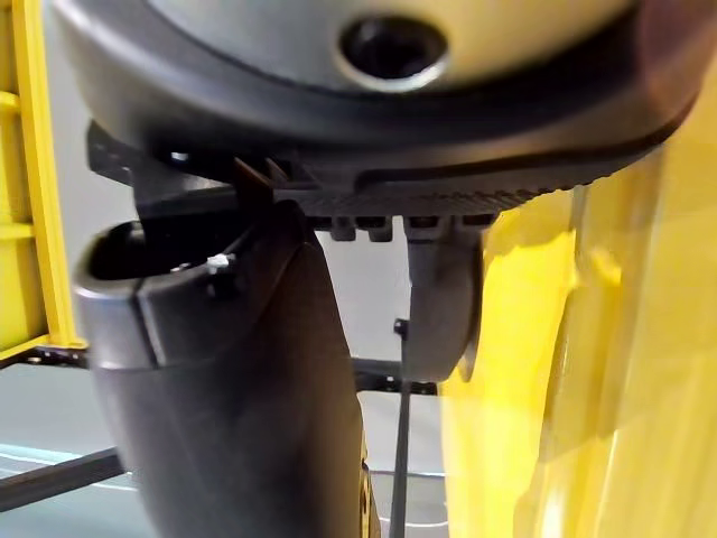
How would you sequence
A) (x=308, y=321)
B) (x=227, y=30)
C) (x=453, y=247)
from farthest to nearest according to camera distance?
(x=453, y=247) > (x=308, y=321) > (x=227, y=30)

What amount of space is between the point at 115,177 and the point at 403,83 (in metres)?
0.059

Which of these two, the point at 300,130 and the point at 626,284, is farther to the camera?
the point at 626,284

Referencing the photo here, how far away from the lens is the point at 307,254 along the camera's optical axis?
0.066 metres

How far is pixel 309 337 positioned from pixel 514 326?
0.097 metres

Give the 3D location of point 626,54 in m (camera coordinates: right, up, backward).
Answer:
(0.038, 0.032, -0.048)

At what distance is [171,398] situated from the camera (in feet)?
0.164

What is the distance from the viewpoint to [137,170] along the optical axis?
0.064 meters

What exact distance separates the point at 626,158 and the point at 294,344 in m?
0.072

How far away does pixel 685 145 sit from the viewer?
0.075 m

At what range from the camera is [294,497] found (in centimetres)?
6.4

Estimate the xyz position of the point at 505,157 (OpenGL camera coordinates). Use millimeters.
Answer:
(26, 22, -63)

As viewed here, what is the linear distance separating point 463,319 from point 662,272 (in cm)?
9.4

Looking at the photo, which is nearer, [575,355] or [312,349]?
[312,349]

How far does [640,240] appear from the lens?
0.280 ft

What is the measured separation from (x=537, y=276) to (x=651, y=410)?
47 millimetres

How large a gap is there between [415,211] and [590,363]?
6.8 cm

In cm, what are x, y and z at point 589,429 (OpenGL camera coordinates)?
(6.6, -4.6, -10.1)

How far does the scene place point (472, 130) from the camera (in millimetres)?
57

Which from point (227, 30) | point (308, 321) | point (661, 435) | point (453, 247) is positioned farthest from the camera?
point (453, 247)

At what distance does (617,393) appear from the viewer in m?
0.094

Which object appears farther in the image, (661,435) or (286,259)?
(661,435)

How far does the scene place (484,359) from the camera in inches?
6.53
